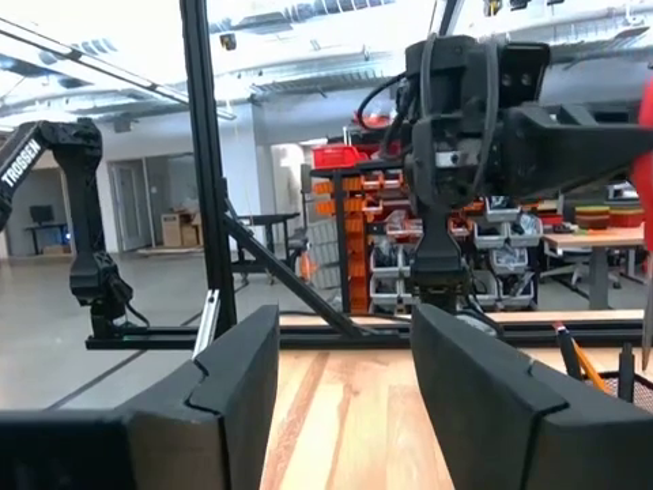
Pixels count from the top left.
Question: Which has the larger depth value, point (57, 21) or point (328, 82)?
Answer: That's point (328, 82).

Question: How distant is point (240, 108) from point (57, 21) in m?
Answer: 2.18 metres

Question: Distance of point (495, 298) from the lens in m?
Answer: I'd estimate 2.21 metres.

